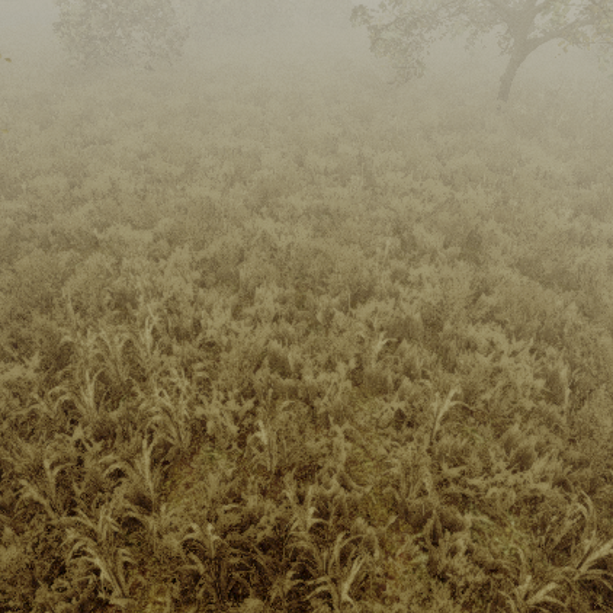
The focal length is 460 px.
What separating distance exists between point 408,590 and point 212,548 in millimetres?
1207

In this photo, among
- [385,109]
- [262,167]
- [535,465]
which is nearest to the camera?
[535,465]

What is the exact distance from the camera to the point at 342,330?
4.80 meters

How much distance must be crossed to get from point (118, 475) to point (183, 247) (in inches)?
118

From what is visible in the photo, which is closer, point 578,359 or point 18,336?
point 578,359

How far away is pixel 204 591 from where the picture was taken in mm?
3183

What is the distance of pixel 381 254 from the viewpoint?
6086 mm

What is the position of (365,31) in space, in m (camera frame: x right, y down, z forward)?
(2.98, -13.88, 21.99)

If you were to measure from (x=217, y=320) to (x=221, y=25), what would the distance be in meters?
19.2

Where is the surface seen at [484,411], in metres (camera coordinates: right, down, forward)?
(1.71, 0.98, 4.49)

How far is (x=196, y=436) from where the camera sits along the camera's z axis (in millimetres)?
4334

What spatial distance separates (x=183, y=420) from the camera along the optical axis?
12.9 ft

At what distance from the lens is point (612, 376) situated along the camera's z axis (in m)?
4.24

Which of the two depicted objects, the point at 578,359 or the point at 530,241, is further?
the point at 530,241

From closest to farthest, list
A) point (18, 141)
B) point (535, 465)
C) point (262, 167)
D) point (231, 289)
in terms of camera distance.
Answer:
1. point (535, 465)
2. point (231, 289)
3. point (262, 167)
4. point (18, 141)

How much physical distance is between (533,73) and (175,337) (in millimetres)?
14764

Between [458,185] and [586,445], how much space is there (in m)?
5.17

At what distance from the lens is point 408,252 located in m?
6.69

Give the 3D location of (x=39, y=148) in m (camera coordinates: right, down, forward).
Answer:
(-5.14, -3.08, 8.93)

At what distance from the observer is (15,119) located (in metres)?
9.73

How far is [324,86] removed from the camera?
13.4 m

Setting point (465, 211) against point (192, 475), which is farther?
point (465, 211)

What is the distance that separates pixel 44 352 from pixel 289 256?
3.04 m
